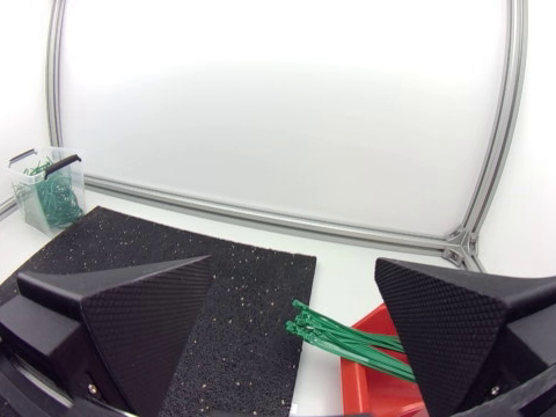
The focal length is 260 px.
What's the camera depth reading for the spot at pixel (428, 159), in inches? 19.9 in
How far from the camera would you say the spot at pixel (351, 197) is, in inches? 23.2 in
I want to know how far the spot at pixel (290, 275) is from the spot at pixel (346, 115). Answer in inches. 13.4 in
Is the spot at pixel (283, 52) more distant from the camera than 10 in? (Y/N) Y
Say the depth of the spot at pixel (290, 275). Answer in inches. 18.6 in
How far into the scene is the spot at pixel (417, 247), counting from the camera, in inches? 22.3 in
